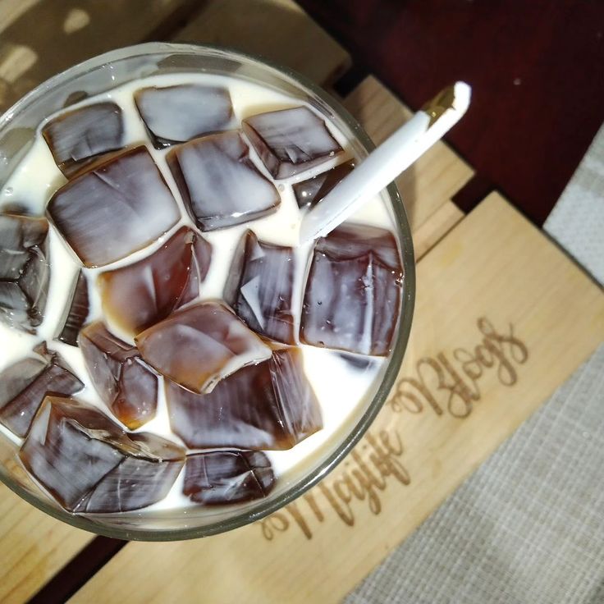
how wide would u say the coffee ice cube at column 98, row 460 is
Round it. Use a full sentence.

For the coffee ice cube at column 98, row 460, the width is 2 cm.

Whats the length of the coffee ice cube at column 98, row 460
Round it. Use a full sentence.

The length of the coffee ice cube at column 98, row 460 is about 3 cm.

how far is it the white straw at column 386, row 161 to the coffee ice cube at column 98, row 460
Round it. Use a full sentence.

A straight line from the white straw at column 386, row 161 to the coffee ice cube at column 98, row 460 would be 8 cm long.

